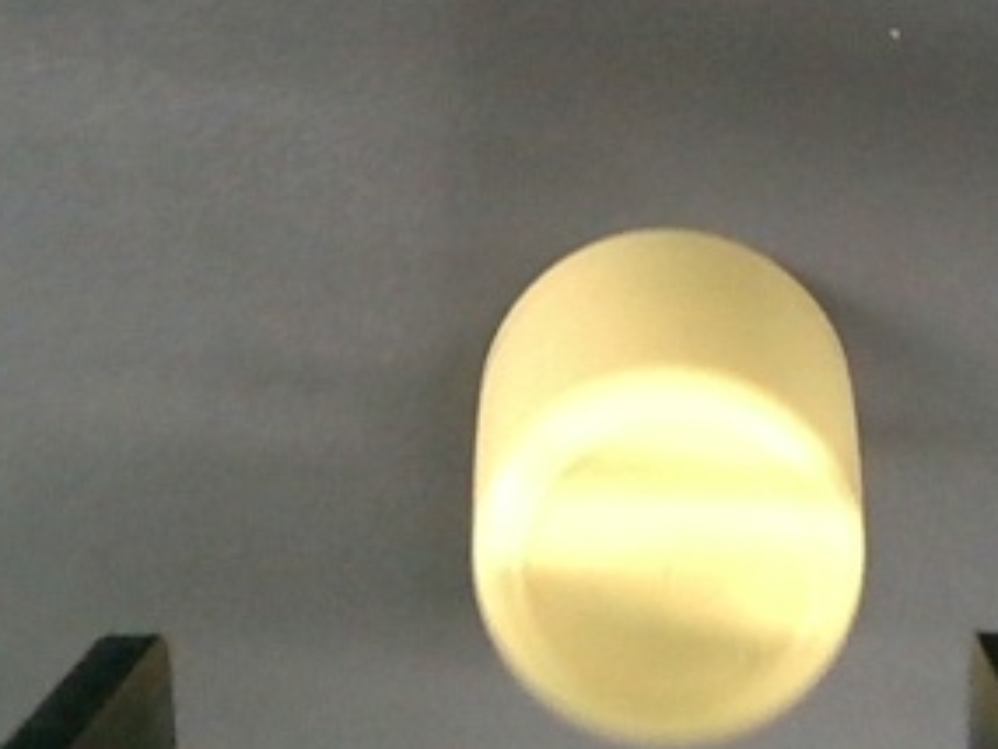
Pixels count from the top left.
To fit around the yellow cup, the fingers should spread 2.2 in.
